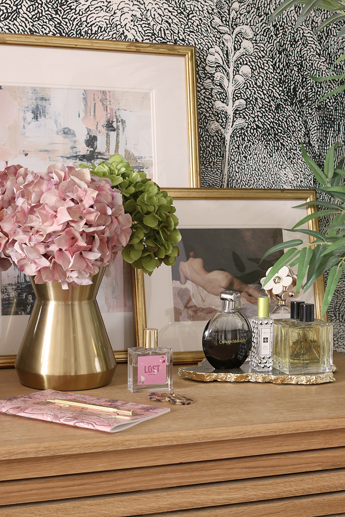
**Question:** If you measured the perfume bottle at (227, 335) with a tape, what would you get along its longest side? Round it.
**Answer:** 11cm

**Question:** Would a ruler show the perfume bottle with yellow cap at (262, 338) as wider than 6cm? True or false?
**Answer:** false

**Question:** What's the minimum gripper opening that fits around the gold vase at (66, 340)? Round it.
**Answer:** 14cm

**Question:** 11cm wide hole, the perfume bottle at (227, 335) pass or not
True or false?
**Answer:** true

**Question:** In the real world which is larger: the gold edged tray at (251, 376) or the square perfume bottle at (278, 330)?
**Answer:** the gold edged tray

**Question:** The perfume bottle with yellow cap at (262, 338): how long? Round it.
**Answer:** 10cm

